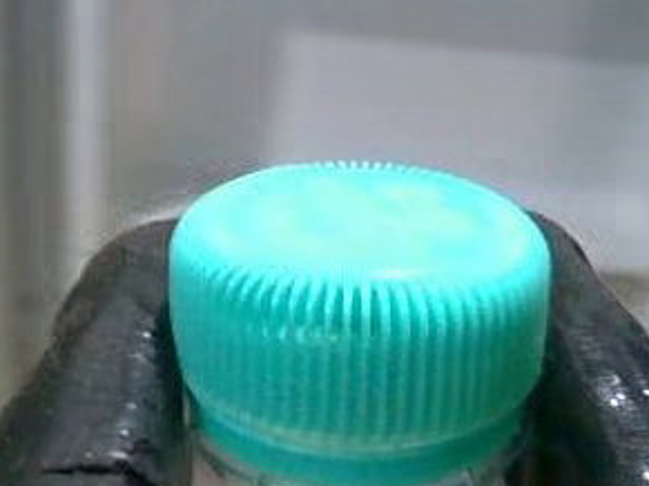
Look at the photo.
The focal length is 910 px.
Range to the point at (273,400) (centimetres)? 6.5 cm
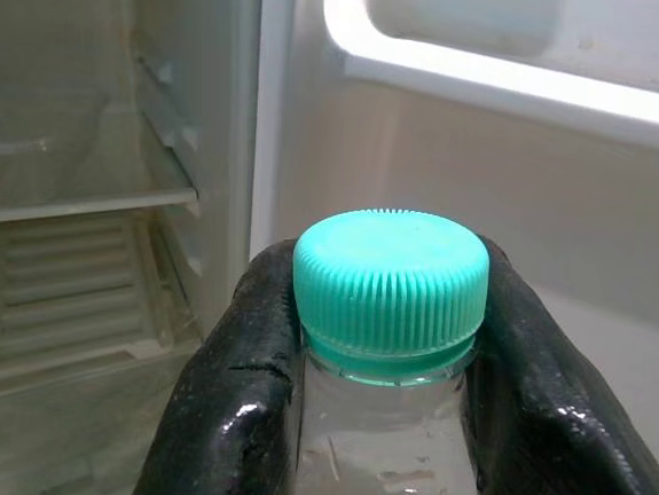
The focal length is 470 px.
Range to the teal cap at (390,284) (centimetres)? 6.1 cm
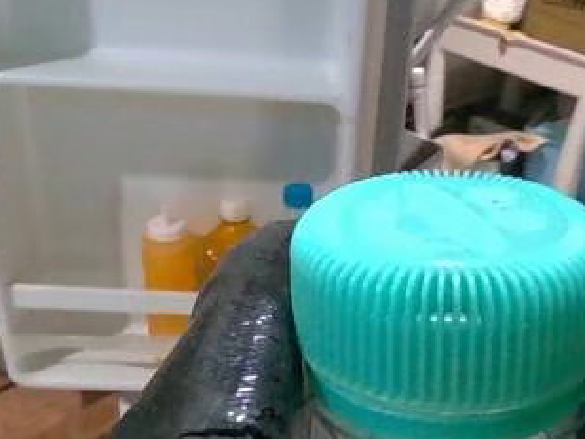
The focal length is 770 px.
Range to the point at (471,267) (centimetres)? 6.4 cm
